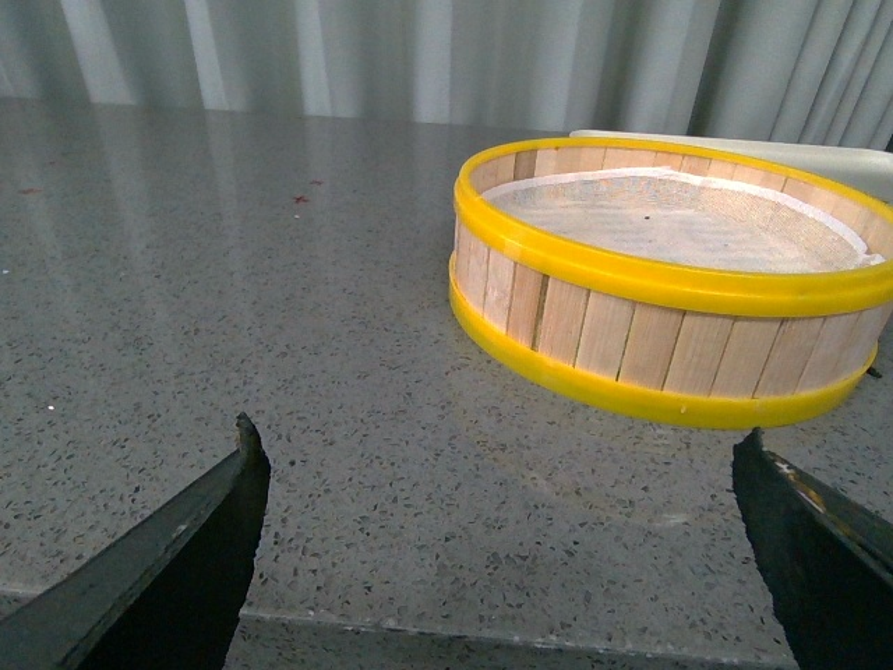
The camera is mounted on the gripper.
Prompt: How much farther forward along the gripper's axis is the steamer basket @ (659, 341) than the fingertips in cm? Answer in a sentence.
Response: Along the tool axis, the steamer basket sits beyond the tool tip by 10.6 cm.

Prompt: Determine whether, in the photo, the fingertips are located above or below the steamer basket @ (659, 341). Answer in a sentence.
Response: In the photo, the fingertips are below the steamer basket @ (659, 341).

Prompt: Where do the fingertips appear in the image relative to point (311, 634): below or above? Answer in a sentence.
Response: In the image, the fingertips are above point (311, 634).

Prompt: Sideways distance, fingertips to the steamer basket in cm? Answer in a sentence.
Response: The sideways correction needed to align the end effector with the steamer basket is 7.3 cm to the right.

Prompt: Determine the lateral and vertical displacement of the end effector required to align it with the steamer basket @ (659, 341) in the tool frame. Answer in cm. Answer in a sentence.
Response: To center the steamer basket @ (659, 341) on the tool axis, the gripper moves 7.3 cm to the right and 3.6 cm down.

